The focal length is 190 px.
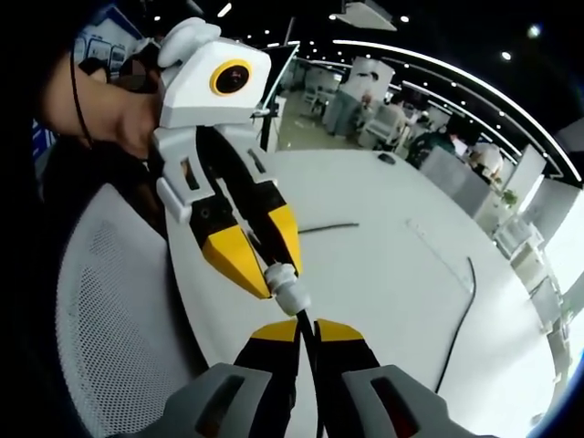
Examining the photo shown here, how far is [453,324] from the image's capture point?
28.9 centimetres

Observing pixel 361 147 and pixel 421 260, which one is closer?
pixel 421 260

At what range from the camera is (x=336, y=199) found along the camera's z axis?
50.8cm

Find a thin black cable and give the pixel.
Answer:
[312,366]

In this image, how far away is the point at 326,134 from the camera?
3414 millimetres

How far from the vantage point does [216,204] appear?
0.105 metres

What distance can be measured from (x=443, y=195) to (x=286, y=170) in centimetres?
85.3

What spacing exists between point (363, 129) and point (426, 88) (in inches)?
129.49

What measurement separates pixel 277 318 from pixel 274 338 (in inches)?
7.73

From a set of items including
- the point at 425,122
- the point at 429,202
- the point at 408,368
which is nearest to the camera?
the point at 408,368

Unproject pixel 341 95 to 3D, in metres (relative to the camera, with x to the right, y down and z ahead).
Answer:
(0.769, -2.456, 2.937)

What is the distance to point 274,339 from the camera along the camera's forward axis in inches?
3.04

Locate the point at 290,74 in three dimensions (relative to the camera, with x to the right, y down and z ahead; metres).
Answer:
(-0.275, -4.278, 4.165)

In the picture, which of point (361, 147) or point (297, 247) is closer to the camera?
point (297, 247)

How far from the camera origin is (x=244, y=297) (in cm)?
26.7

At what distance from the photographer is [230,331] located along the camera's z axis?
226 millimetres

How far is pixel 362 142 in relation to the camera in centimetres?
297.1

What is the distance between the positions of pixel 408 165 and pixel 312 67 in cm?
511.2
